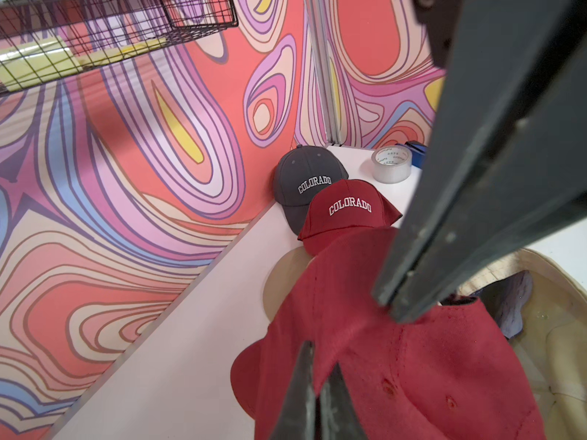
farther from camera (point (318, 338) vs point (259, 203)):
point (259, 203)
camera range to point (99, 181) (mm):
409
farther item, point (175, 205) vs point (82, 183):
point (175, 205)
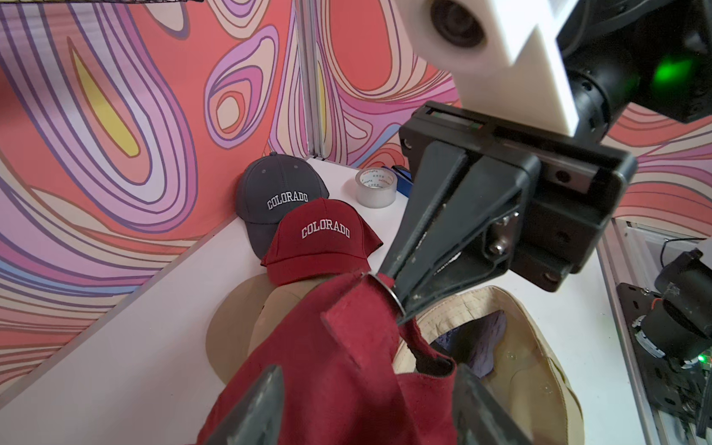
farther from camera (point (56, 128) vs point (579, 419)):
point (56, 128)
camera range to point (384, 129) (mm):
760
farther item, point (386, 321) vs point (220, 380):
point (220, 380)
